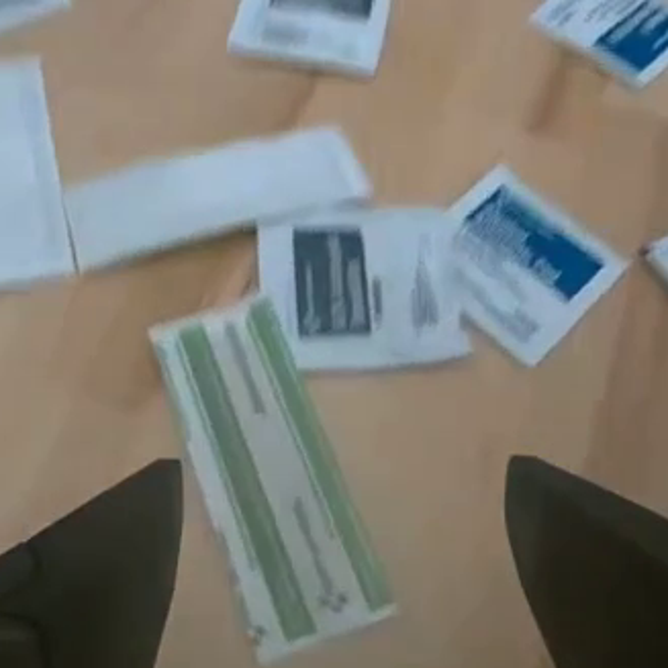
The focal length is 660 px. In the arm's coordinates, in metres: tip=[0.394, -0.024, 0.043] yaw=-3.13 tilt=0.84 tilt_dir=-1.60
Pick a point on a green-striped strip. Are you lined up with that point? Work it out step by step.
Green-striped strip: at (274, 501)
Going straight down, the gripper lands at: (321, 551)
Offset right in the picture ≈ -0.011 m
Offset up in the picture ≈ 0.012 m
Picture right, in the arm's axes = (cos(yaw), sin(yaw)) = (cos(-3.13), sin(-3.13)) = (-1.000, -0.012)
Picture up, in the arm's axes = (-sin(yaw), cos(yaw)) = (0.012, -1.000)
Move = offset right × picture right + offset up × picture up = -0.011 × (-1.000, -0.012) + 0.012 × (0.012, -1.000) = (0.011, -0.012) m
New position = tip + move = (0.394, -0.024) + (0.011, -0.012) = (0.405, -0.036) m
Length of the move = √(0.011² + (-0.012)²) = 0.016 m
Lined up (within 0.02 m)? 0.016 < 0.02, so yes
